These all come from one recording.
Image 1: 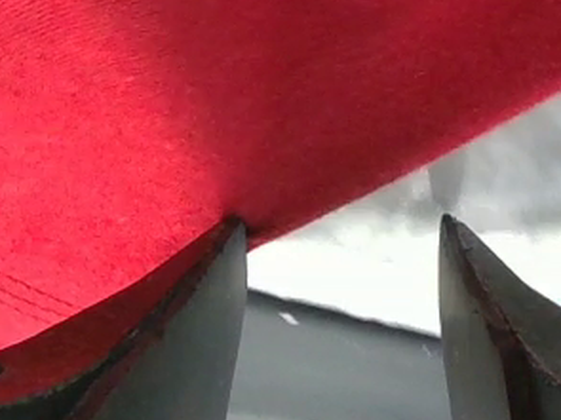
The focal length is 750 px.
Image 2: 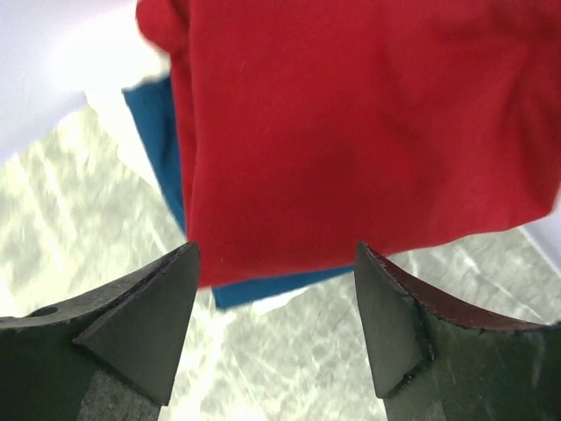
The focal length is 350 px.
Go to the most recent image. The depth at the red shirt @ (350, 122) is 204 millimeters.
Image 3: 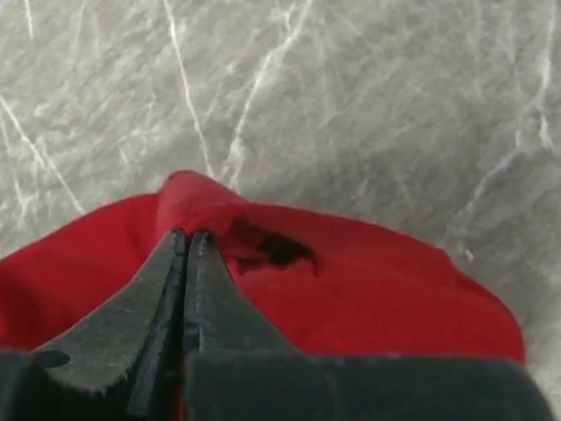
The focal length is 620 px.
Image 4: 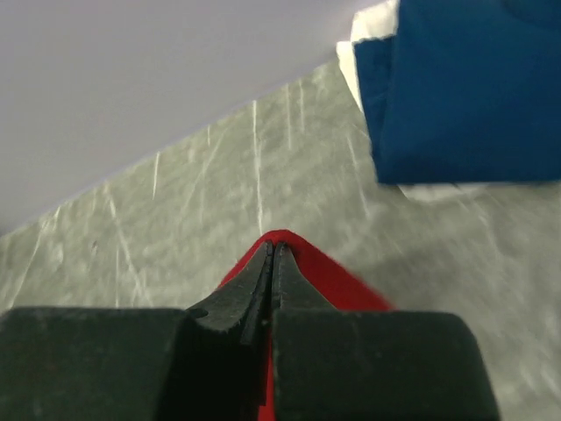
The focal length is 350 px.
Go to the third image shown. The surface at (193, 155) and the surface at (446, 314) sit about 278 millimeters from each other.
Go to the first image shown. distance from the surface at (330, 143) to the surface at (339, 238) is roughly 35 millimeters
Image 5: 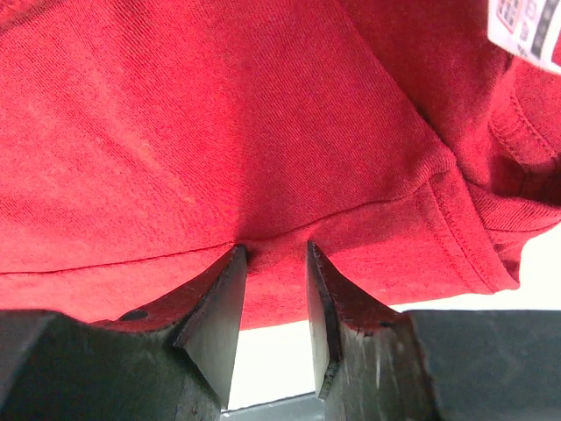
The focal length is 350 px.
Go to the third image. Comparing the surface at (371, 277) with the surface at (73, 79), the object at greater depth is the surface at (73, 79).
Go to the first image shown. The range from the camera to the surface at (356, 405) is 243 millimeters.
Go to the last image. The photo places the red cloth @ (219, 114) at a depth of 107 millimeters.
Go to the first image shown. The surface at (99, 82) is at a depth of 120 millimeters.
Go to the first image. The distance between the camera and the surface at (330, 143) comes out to 127 millimeters.
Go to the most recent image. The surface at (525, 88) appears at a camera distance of 107 millimeters.
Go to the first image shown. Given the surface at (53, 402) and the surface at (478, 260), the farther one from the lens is the surface at (478, 260).
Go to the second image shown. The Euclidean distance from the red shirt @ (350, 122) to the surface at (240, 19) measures 85 millimeters.
